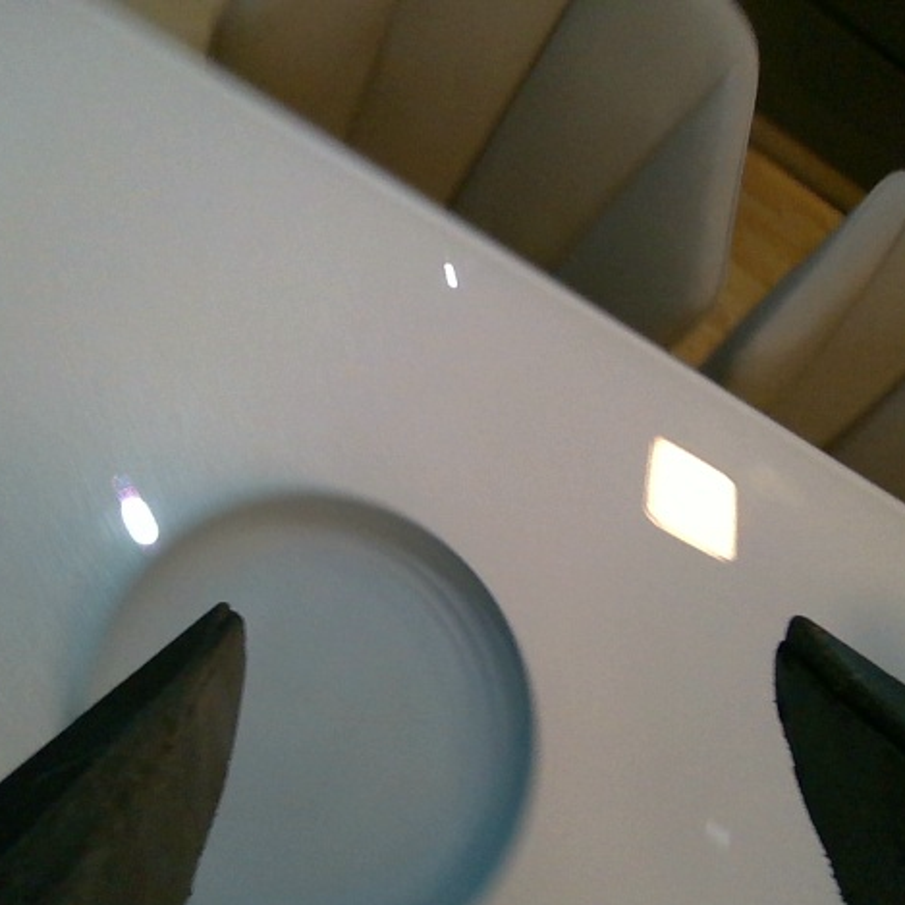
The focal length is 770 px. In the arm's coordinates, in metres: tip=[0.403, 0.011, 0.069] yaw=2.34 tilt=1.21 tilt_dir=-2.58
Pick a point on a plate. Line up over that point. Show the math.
Plate: at (342, 716)
Where the gripper would land: (110, 880)
Offset right in the image ≈ 0.080 m
Offset up in the image ≈ 0.071 m
Image right, in the arm's axes = (cos(yaw), sin(yaw)) = (cos(2.34), sin(2.34)) = (-0.696, 0.718)
Image up, in the arm's axes = (-sin(yaw), cos(yaw)) = (-0.718, -0.696)
Move = offset right × image right + offset up × image up = 0.080 × (-0.696, 0.718) + 0.071 × (-0.718, -0.696) = (-0.107, 0.008) m
Target = tip + move = (0.403, 0.011) + (-0.107, 0.008) = (0.296, 0.019) m
Distance to move = √((-0.107)² + 0.008²) = 0.107 m
Lined up to begin with (within 0.02 m)? 0.107 ≥ 0.02, so no
